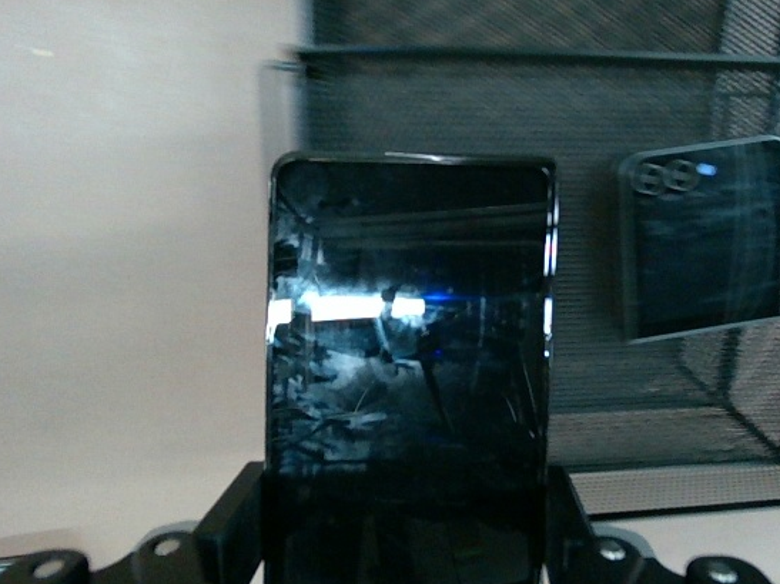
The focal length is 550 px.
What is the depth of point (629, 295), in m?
0.239
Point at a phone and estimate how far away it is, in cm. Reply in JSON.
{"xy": [702, 205], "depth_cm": 23.1}
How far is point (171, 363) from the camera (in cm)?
37.0
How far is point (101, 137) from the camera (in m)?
0.327
